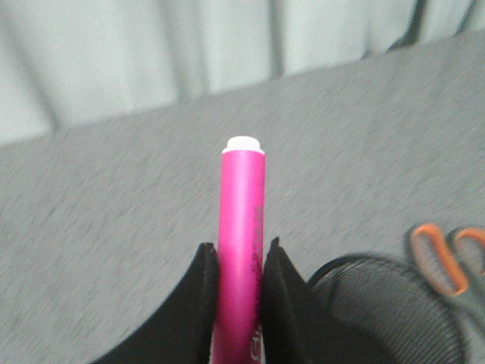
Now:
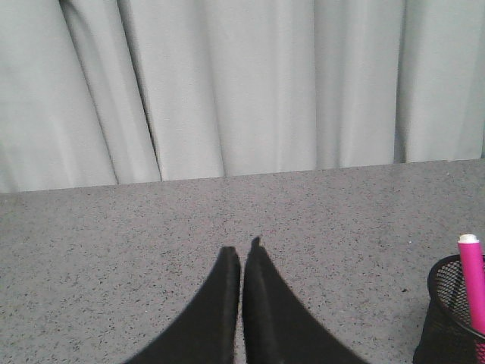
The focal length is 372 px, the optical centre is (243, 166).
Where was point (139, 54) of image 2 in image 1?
out of view
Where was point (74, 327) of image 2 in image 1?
out of view
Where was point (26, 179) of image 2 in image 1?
out of view
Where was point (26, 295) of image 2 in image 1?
out of view
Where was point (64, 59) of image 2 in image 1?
out of view
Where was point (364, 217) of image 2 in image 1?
hidden
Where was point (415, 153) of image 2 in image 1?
[288, 65]
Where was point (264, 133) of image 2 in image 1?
[89, 66]
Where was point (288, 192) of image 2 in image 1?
[138, 144]
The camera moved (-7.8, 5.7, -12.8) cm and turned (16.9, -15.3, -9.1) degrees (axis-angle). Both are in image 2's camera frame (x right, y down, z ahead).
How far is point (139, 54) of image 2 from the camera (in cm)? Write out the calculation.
Same point in image 1: out of view, so can't triangulate
Depth by eye: about 51.7 cm
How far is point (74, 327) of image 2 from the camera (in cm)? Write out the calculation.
Same point in image 1: out of view, so can't triangulate
Depth by eye: about 37.4 cm
